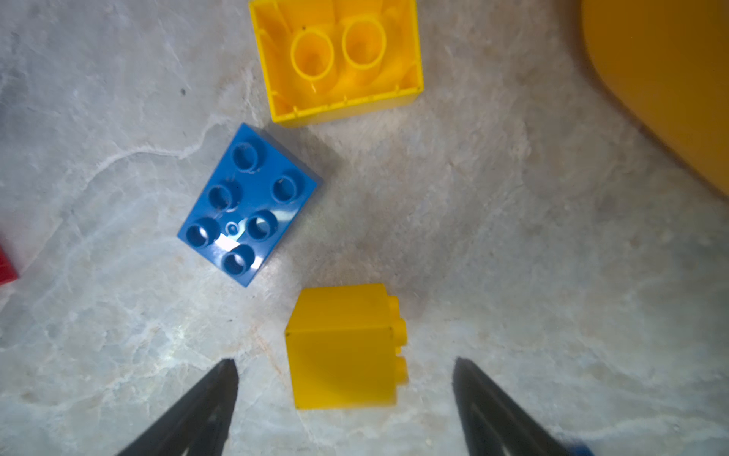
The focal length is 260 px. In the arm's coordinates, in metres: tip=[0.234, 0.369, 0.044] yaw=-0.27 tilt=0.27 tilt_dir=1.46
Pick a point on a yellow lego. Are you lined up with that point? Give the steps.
Yellow lego: at (345, 330)
Going straight down, the gripper lands at: (343, 374)
Offset right in the picture ≈ 0.001 m
Offset up in the picture ≈ 0.018 m
Picture right, in the arm's axes = (cos(yaw), sin(yaw)) = (cos(-0.27), sin(-0.27)) = (0.964, -0.267)
Picture up, in the arm's axes = (-sin(yaw), cos(yaw)) = (0.267, 0.964)
Move = offset right · picture right + offset up · picture up = 0.001 · (0.964, -0.267) + 0.018 · (0.267, 0.964) = (0.006, 0.017) m
New position = tip + move = (0.234, 0.369) + (0.006, 0.017) = (0.240, 0.386) m
Distance to move = √(0.006² + 0.017²) = 0.018 m
Lined up (within 0.02 m)? 0.018 < 0.02, so yes
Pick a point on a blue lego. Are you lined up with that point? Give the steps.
Blue lego: at (259, 189)
Going straight down, the gripper lands at: (343, 374)
Offset right in the picture ≈ -0.030 m
Offset up in the picture ≈ 0.062 m
Picture right, in the arm's axes = (cos(yaw), sin(yaw)) = (cos(-0.27), sin(-0.27)) = (0.964, -0.267)
Picture up, in the arm's axes = (-sin(yaw), cos(yaw)) = (0.267, 0.964)
Move = offset right · picture right + offset up · picture up = -0.030 · (0.964, -0.267) + 0.062 · (0.267, 0.964) = (-0.012, 0.068) m
New position = tip + move = (0.234, 0.369) + (-0.012, 0.068) = (0.222, 0.437) m
Distance to move = √((-0.012)² + 0.068²) = 0.069 m
Lined up (within 0.02 m)? 0.069 ≥ 0.02, so no
